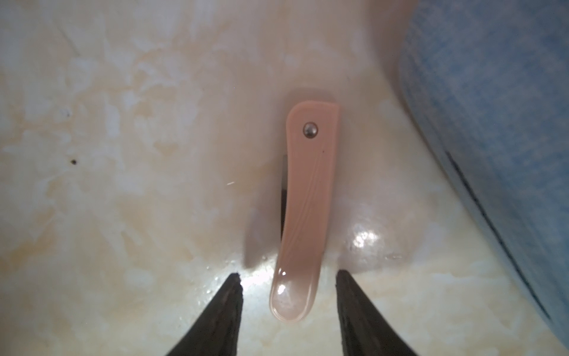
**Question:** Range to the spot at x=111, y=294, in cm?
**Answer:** Approximately 11.8 centimeters.

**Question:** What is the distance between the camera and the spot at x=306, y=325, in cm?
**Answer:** Approximately 11.2 centimeters.

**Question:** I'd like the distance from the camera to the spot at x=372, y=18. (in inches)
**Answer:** Approximately 3.1 inches.

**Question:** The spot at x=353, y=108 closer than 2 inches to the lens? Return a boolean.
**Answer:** False

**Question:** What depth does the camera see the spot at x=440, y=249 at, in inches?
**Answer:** Approximately 3.8 inches.

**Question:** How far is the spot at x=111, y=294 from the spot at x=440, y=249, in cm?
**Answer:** Approximately 18.3 centimeters.

